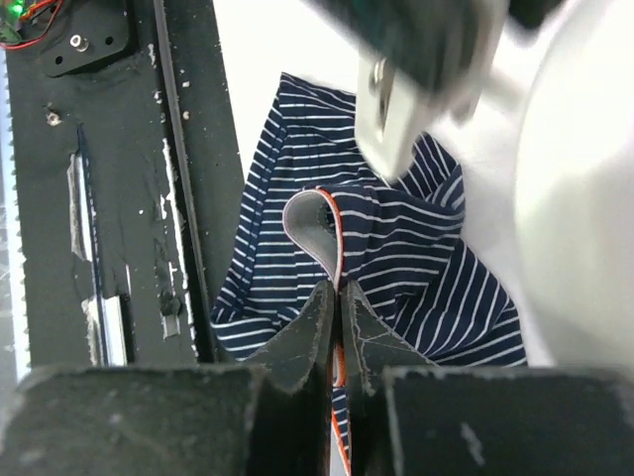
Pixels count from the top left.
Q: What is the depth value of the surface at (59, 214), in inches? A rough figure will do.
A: 11 in, roughly.
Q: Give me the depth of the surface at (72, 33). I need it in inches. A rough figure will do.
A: 12 in.
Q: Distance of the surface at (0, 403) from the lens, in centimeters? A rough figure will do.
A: Roughly 28 cm from the viewpoint.
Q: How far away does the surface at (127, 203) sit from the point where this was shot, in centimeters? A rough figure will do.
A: Approximately 28 cm.
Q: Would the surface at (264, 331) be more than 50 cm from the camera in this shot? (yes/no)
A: no
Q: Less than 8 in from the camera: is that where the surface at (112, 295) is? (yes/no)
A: no
